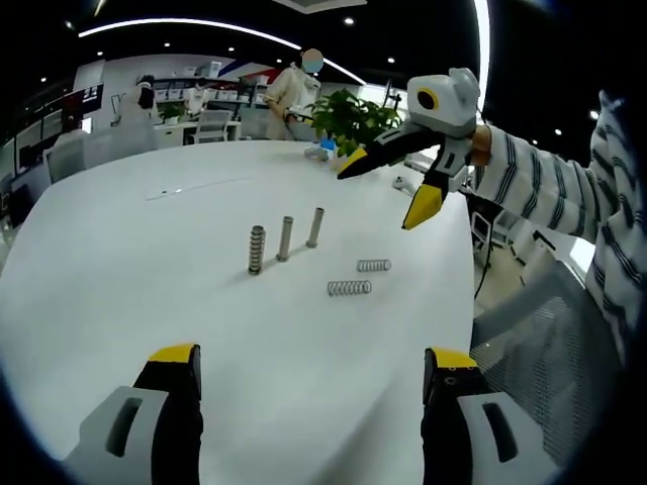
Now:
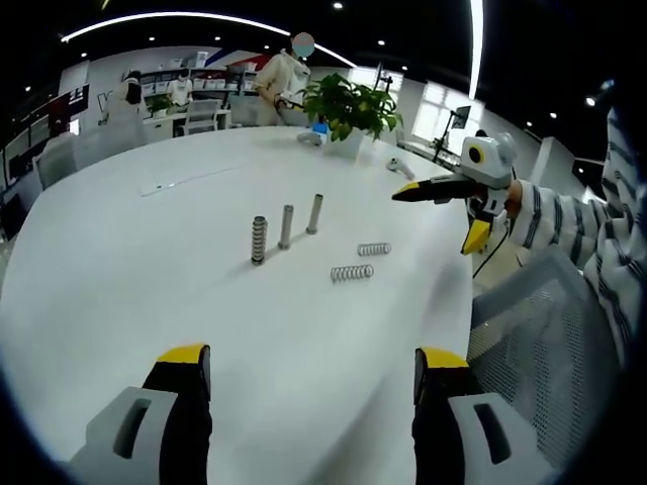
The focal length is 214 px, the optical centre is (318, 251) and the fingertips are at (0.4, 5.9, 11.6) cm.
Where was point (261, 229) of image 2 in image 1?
[259, 239]
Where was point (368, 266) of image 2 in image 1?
[366, 282]
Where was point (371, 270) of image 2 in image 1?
[369, 286]
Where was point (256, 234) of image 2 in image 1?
[254, 244]
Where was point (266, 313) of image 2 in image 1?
[260, 323]
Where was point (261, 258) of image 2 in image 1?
[258, 268]
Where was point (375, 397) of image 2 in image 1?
[377, 409]
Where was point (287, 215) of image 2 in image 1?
[286, 227]
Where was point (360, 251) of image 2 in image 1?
[359, 266]
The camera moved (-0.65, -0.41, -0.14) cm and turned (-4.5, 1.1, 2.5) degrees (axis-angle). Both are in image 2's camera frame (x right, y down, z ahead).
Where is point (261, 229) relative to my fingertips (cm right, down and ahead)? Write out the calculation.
Match in image 1: (259, 239)
Lens distortion: small
With the camera's turn undone = (259, 239) rotated by (4.5, -1.1, -2.5) degrees = (253, 225)
Shift in x = 253 - 261 = -8 px, too small to triangulate
Estimated depth ≈ 21.3 cm
Right of the camera ≈ -5.9 cm
Down from the camera ≈ -2.2 cm
Offset = (right, down, depth) - fingertips = (-5.9, -2.2, 21.3) - (0.4, 5.9, 11.6) = (-6.3, -8.1, 9.7) cm
If I closed now, would that point be between the fingertips? no
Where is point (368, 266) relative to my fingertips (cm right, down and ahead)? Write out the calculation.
Match in image 1: (366, 282)
Lens distortion: small
With the camera's turn undone = (366, 282) rotated by (4.5, -1.1, -2.5) degrees = (362, 263)
Shift in x = 362 - 368 = -6 px, too small to triangulate
Estimated depth ≈ 26.3 cm
Right of the camera ≈ 6.3 cm
Down from the camera ≈ 1.8 cm
Offset = (right, down, depth) - fingertips = (6.3, 1.8, 26.3) - (0.4, 5.9, 11.6) = (5.9, -4.1, 14.7) cm
If I closed now, would that point be between the fingertips? no
